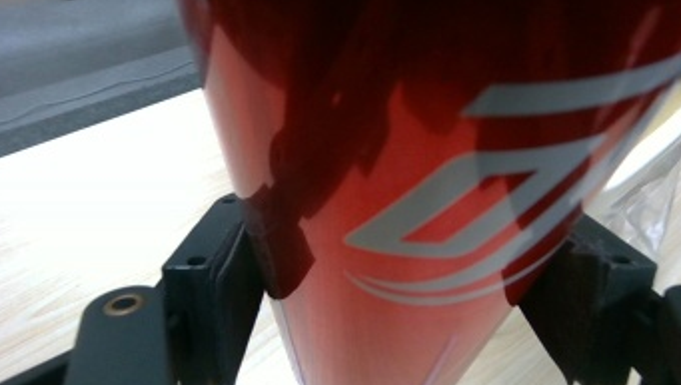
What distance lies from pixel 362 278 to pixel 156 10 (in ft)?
7.112

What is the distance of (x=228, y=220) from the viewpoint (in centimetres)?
8.8

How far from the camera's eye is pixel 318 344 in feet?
0.278

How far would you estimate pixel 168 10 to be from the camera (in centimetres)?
191.0

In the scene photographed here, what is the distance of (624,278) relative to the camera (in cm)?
6.8

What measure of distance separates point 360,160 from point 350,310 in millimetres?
33

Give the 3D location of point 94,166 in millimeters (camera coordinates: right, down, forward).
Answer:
(-201, -21, 360)

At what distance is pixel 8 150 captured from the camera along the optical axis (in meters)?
1.281

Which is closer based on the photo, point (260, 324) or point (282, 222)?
point (282, 222)

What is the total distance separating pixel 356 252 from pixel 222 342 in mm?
31

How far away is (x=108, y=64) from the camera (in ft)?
5.280

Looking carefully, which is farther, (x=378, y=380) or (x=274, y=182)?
(x=378, y=380)

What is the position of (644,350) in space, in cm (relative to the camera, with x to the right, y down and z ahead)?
(4.9, 2.5, 6.8)

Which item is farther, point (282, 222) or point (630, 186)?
point (630, 186)

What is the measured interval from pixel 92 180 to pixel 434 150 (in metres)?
0.367

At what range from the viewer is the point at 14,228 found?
31.4cm

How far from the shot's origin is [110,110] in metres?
1.423

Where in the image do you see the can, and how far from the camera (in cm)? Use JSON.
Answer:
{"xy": [410, 210], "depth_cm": 5.2}
